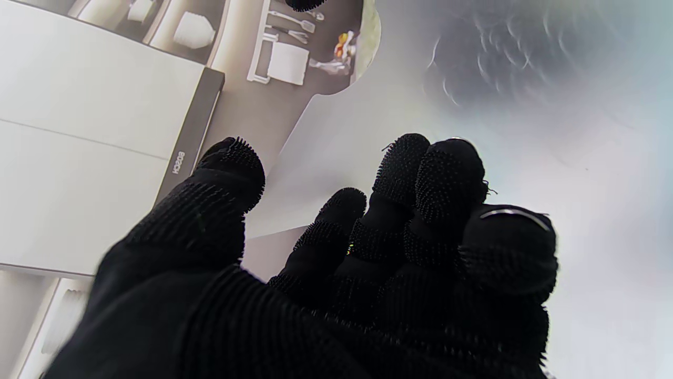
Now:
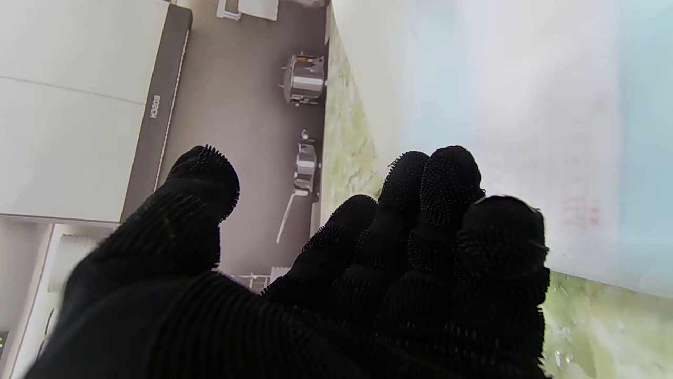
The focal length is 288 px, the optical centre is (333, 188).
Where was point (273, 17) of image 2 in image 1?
[300, 82]
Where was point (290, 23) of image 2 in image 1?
[315, 87]
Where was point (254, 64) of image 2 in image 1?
[278, 124]
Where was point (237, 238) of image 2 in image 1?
hidden
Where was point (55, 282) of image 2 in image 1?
[51, 341]
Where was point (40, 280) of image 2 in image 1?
[36, 337]
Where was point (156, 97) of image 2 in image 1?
[181, 153]
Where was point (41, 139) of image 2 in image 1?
[64, 190]
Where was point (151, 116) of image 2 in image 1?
[173, 172]
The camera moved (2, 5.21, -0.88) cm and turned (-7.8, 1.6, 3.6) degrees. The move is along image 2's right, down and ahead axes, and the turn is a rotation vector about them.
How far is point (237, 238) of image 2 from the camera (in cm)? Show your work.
Same point in image 1: hidden, so can't triangulate
Depth by eye ~ 59.3 cm
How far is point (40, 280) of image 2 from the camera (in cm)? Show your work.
Same point in image 1: (36, 337)
Lens distortion: too large to triangulate
Depth by eye ~ 48.1 cm
